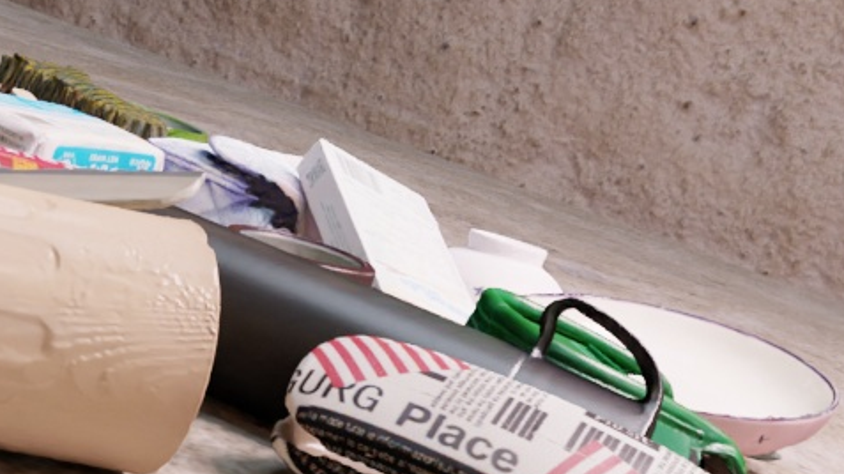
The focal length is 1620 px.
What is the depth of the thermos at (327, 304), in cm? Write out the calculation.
Opposite edges: (158, 213), (659, 405)
True size parallel to the image plane ≈ 21.4 cm
Size in the image = √((659 - 158)² + (405 - 213)²) = 537 px
Distance from the camera = focal length · true size / size in the image = 1620 · 21.4 / 537 = 64.6 cm
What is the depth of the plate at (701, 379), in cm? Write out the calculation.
Opposite edges: (581, 295), (780, 452)
True size parallel to the image plane ≈ 13.9 cm
Size in the image = √((780 - 581)² + (452 - 295)²) = 253 px
Distance from the camera = focal length · true size / size in the image = 1620 · 13.9 / 253 = 89.0 cm
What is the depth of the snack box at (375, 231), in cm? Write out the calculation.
Opposite edges: (301, 160), (475, 304)
True size parallel to the image plane ≈ 12.5 cm
Size in the image = √((475 - 301)² + (304 - 160)²) = 226 px
Distance from the camera = focal length · true size / size in the image = 1620 · 12.5 / 226 = 89.6 cm
